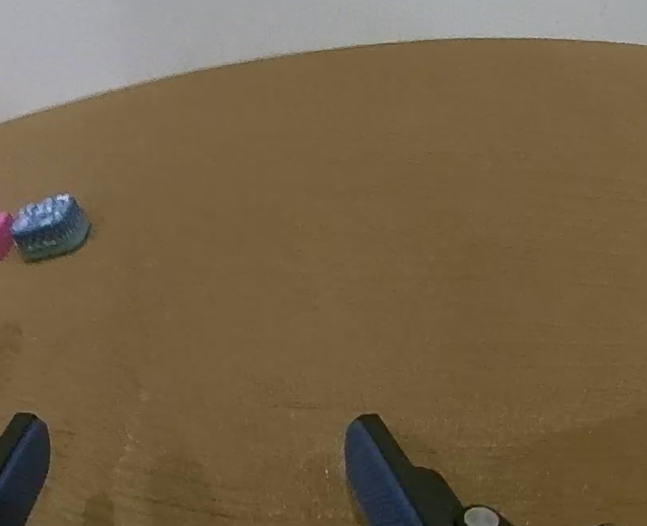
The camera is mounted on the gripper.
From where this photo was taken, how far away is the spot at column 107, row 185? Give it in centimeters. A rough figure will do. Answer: 27 cm
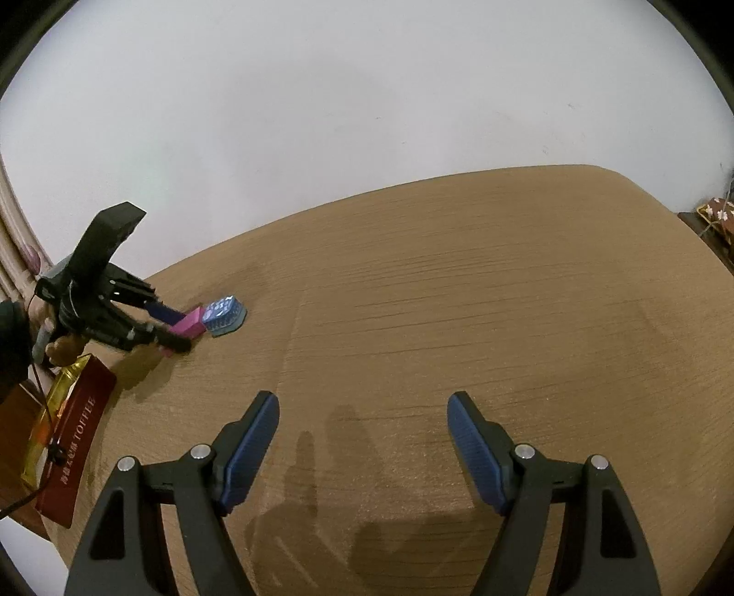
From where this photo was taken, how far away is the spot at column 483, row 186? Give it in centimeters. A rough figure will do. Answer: 29 cm
